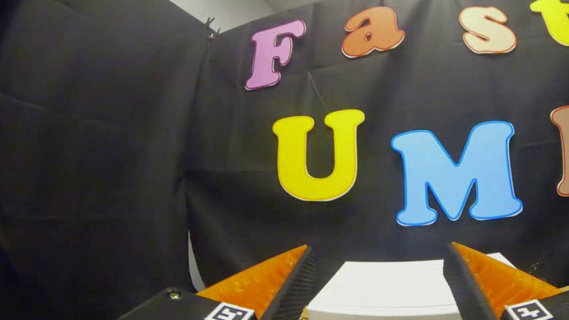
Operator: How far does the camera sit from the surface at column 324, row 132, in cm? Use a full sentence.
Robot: In camera coordinates, the surface at column 324, row 132 has a depth of 79.9cm.
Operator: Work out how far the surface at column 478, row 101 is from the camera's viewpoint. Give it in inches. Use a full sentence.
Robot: The camera sees the surface at column 478, row 101 at a depth of 22.3in.
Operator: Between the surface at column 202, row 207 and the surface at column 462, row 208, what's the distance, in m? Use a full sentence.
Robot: The actual distance between the surface at column 202, row 207 and the surface at column 462, row 208 is close to 0.887m.
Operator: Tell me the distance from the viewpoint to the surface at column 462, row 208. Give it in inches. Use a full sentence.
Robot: From the lens, the surface at column 462, row 208 is about 21.8in away.
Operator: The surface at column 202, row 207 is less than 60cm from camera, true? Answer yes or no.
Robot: No
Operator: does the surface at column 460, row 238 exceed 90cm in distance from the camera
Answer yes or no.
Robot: No
